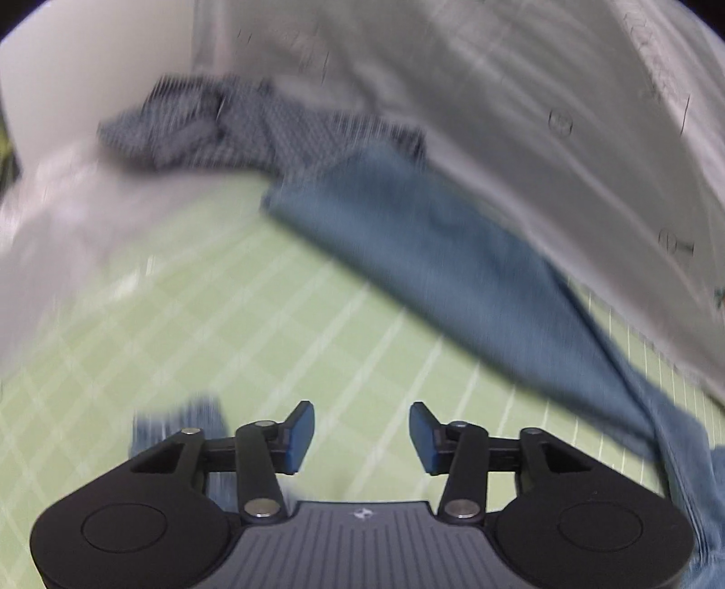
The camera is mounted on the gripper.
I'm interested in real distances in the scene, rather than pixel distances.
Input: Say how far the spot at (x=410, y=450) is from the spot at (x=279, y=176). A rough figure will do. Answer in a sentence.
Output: The spot at (x=410, y=450) and the spot at (x=279, y=176) sit about 30 cm from each other.
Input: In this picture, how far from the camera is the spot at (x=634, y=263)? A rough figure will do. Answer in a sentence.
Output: The z-distance from the camera to the spot at (x=634, y=263) is 32 cm.
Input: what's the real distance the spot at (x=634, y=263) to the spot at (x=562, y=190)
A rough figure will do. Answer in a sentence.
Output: The vector from the spot at (x=634, y=263) to the spot at (x=562, y=190) has a length of 14 cm.
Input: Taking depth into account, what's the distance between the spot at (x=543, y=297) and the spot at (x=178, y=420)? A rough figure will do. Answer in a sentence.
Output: The spot at (x=178, y=420) lies at a distance from the spot at (x=543, y=297) of about 36 cm.
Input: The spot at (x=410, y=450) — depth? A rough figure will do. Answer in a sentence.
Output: The spot at (x=410, y=450) lies at roughly 21 cm from the camera.
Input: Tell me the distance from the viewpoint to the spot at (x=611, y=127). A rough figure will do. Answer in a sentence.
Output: The depth of the spot at (x=611, y=127) is 24 cm.
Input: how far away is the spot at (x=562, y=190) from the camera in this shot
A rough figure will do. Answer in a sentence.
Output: From where the picture was taken, the spot at (x=562, y=190) is about 33 cm away.
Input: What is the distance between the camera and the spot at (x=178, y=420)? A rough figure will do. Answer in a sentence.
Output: Looking through the camera, the spot at (x=178, y=420) is about 19 cm away.
